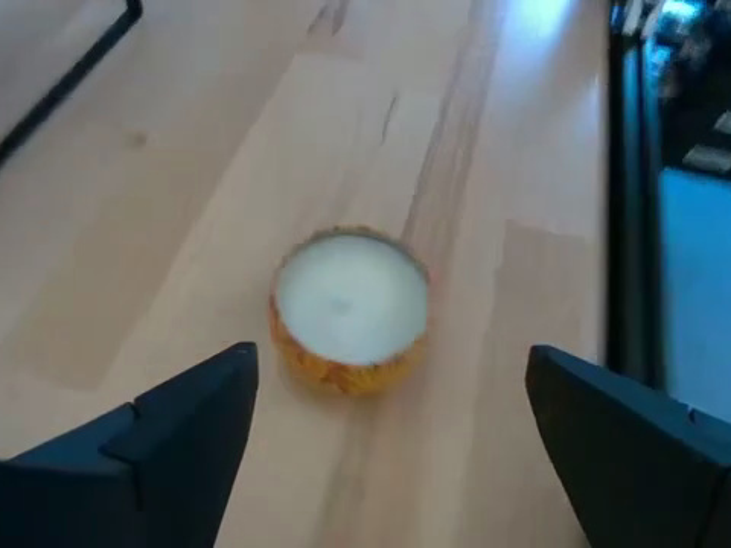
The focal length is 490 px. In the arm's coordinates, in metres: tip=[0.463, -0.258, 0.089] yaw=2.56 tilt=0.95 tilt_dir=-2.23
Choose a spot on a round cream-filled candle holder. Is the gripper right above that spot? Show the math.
Round cream-filled candle holder: at (349, 294)
Where the gripper would land: (347, 463)
Gap right in the picture ≈ -0.003 m
Gap up in the picture ≈ 0.050 m
Picture right, in the arm's axes = (cos(yaw), sin(yaw)) = (cos(2.56), sin(2.56)) = (-0.836, 0.549)
Picture up, in the arm's axes = (-sin(yaw), cos(yaw)) = (-0.549, -0.836)
Move = gap right × picture right + gap up × picture up = -0.003 × (-0.836, 0.549) + 0.050 × (-0.549, -0.836) = (-0.025, -0.043) m
Goal = tip + move = (0.463, -0.258) + (-0.025, -0.043) = (0.438, -0.301) m
Length of the move = √((-0.025)² + (-0.043)²) = 0.050 m
Lined up (within 0.02 m)? 0.050 ≥ 0.02, so no
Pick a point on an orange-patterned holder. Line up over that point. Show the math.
Orange-patterned holder: at (335, 378)
Where the gripper would land: (347, 463)
Gap right in the picture ≈ -0.007 m
Gap up in the picture ≈ 0.020 m
Picture right, in the arm's axes = (cos(yaw), sin(yaw)) = (cos(2.56), sin(2.56)) = (-0.836, 0.549)
Picture up, in the arm's axes = (-sin(yaw), cos(yaw)) = (-0.549, -0.836)
Move = gap right × picture right + gap up × picture up = -0.007 × (-0.836, 0.549) + 0.020 × (-0.549, -0.836) = (-0.005, -0.021) m
Goal = tip + move = (0.463, -0.258) + (-0.005, -0.021) = (0.458, -0.279) m
Length of the move = √((-0.005)² + (-0.021)²) = 0.022 m
Lined up to begin with (within 0.02 m)? 0.022 ≥ 0.02, so no
